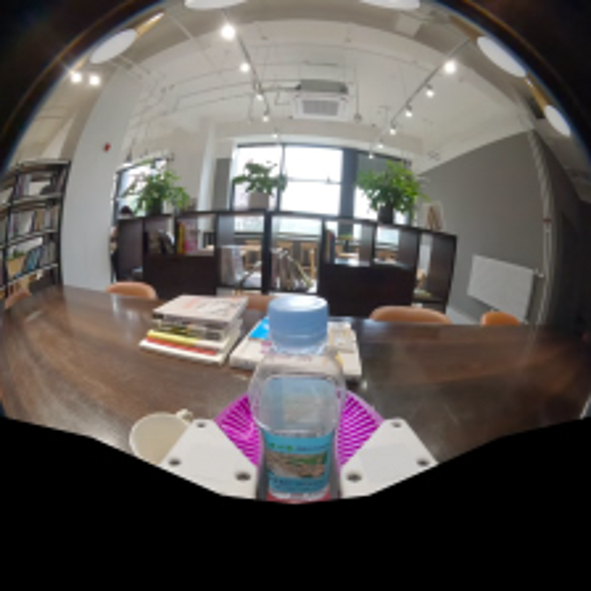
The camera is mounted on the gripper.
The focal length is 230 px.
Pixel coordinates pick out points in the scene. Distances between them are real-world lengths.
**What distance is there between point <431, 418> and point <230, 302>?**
0.60 m

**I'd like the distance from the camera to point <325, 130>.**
4.79 m

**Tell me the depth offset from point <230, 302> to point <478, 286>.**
2.20 m

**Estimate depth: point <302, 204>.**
5.74 m

